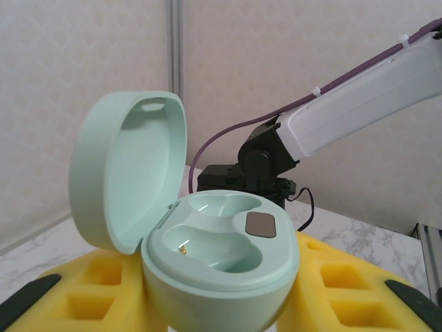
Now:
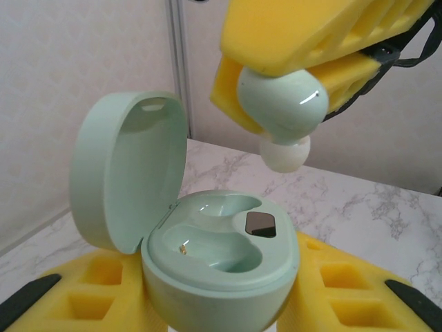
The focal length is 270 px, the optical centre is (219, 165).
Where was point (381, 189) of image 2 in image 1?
[358, 226]
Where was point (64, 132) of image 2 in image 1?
[57, 149]
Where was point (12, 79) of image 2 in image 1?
[13, 97]
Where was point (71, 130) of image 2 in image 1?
[64, 147]
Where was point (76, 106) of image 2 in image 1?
[71, 125]
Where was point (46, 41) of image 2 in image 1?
[51, 64]
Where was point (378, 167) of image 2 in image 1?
[356, 204]
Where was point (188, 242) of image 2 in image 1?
moved
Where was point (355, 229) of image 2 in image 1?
hidden
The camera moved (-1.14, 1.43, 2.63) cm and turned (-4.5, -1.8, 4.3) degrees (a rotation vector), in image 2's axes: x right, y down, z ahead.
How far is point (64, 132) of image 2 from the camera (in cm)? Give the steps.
Same point in image 1: (57, 149)
Lens distortion: small
Without the rotation = (57, 149) rotated by (4.5, 1.8, -4.3) degrees = (66, 140)
Disparity in y = 140 - 132 = 8 px, too small to triangulate
Depth ≈ 55.8 cm
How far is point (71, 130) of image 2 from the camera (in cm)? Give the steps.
Same point in image 1: (64, 147)
Lens distortion: small
Without the rotation = (64, 147) rotated by (4.5, 1.8, -4.3) degrees = (72, 137)
Disparity in y = 137 - 130 = 7 px, too small to triangulate
Depth ≈ 57.1 cm
